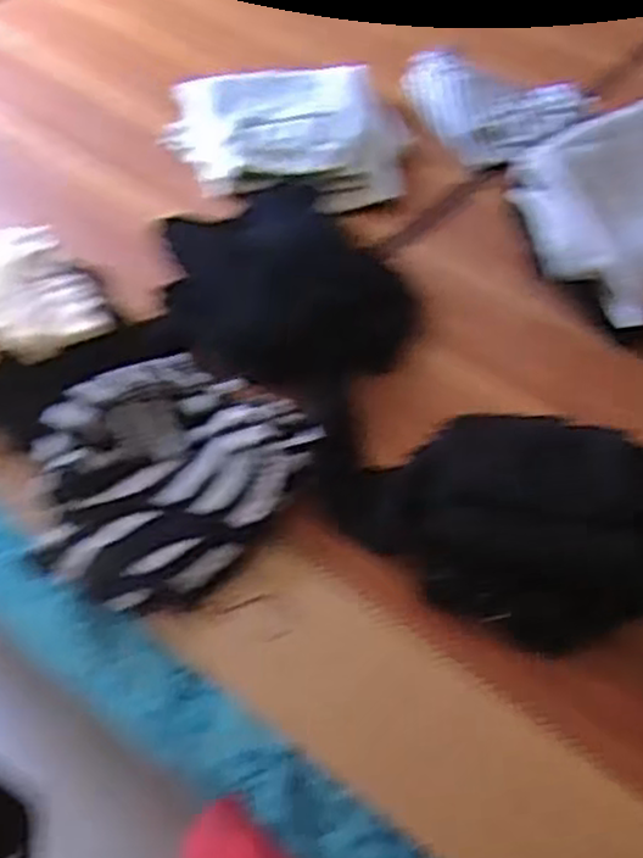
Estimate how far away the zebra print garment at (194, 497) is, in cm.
72.1
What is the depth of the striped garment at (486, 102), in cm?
120.1
